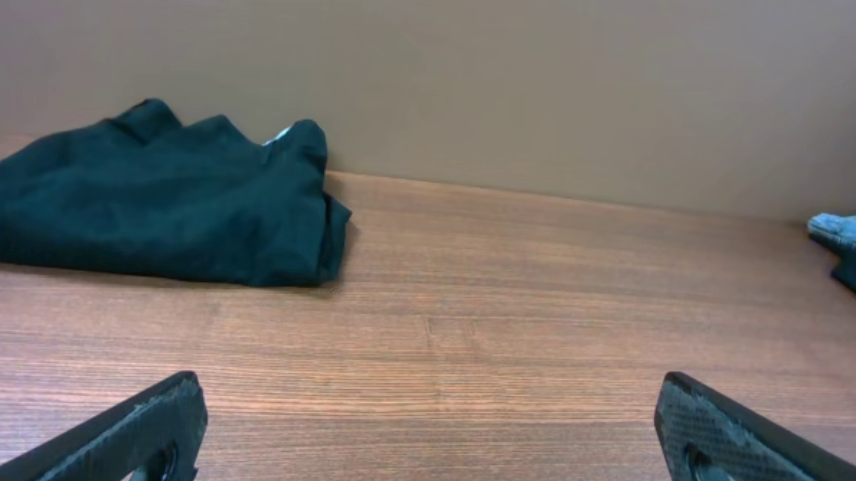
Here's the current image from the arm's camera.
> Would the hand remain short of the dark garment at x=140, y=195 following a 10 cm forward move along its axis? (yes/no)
yes
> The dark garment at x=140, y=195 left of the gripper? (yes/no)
yes
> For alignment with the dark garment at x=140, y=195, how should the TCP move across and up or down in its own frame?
left: 24.6 cm and down: 7.3 cm
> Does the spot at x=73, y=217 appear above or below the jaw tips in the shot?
above
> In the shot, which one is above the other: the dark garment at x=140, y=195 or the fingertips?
the dark garment at x=140, y=195
